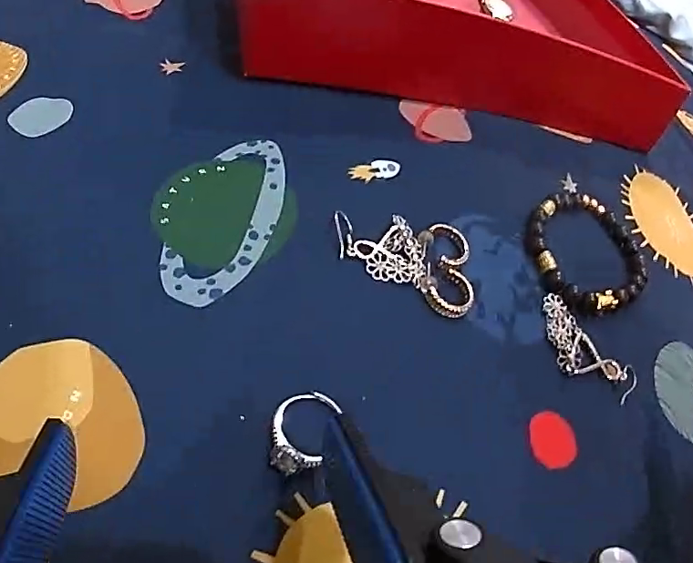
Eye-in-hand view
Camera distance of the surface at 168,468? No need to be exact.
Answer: 5 in
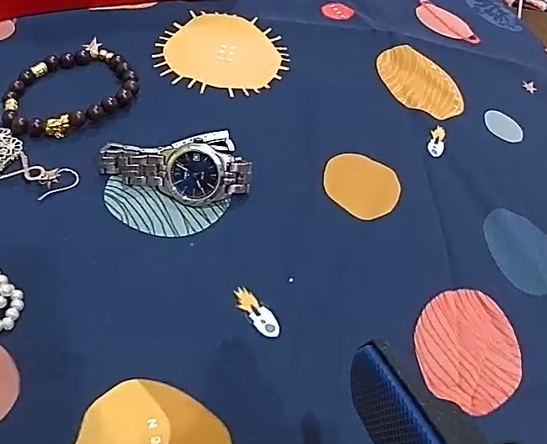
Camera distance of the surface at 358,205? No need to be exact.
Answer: 8 in
